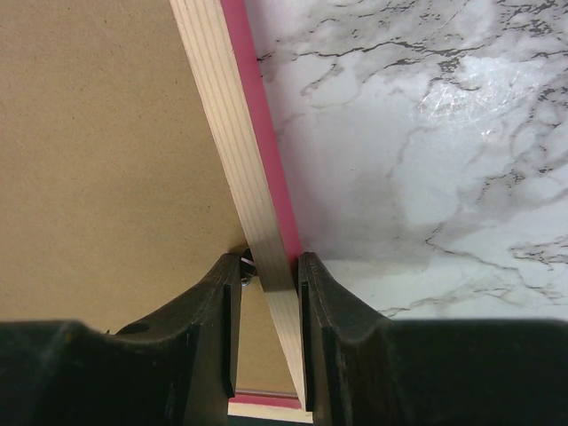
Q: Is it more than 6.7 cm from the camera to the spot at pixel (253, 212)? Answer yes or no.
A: yes
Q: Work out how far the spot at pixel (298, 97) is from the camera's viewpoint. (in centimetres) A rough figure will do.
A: 12 cm
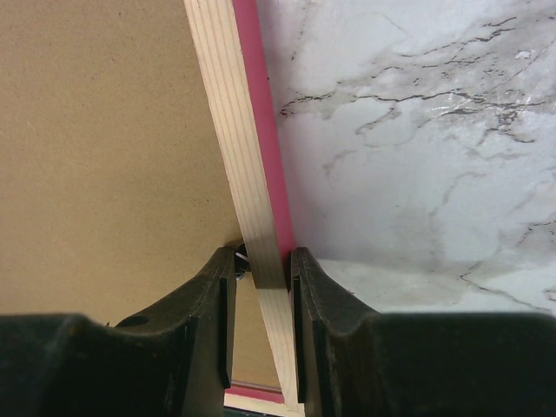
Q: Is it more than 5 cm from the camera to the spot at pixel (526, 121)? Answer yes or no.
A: yes
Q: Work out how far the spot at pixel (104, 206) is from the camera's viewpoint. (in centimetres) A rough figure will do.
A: 16 cm
